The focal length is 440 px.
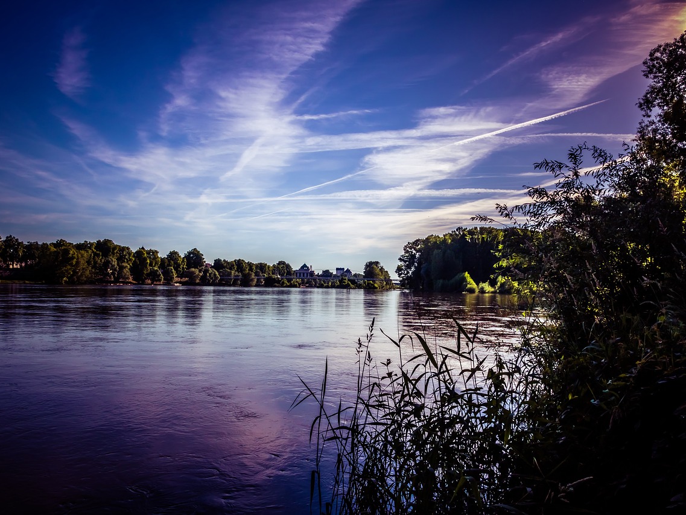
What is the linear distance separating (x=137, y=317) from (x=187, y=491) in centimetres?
2153

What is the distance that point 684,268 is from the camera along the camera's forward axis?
5456 millimetres

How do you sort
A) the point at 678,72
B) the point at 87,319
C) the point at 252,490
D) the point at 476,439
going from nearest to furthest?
the point at 476,439, the point at 252,490, the point at 678,72, the point at 87,319

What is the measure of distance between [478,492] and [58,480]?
4544 millimetres

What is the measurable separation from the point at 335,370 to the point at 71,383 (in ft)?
18.8

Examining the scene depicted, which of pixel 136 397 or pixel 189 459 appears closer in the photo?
pixel 189 459

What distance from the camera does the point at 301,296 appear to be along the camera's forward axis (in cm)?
6818

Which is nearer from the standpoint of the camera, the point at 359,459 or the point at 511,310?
the point at 359,459

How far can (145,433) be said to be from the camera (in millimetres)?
6334

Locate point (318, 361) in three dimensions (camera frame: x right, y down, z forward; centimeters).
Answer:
(-67, 281, 1187)

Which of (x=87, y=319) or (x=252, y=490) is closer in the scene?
(x=252, y=490)

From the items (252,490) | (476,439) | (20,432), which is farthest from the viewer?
(20,432)

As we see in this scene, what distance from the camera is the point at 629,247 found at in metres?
6.38

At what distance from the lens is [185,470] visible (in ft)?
17.2

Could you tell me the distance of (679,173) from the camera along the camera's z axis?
26.4ft

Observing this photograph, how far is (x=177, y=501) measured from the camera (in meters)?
4.54

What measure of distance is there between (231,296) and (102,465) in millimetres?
56964

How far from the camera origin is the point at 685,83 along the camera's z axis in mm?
17791

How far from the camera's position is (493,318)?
25.3 metres

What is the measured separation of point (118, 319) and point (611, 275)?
23.0 metres

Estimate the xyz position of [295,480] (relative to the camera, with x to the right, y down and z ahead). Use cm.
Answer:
(-54, 257, 506)

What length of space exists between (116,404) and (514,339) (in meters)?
14.1

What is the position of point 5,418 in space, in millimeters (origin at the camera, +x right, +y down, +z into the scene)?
(-5278, 2512, 6860)
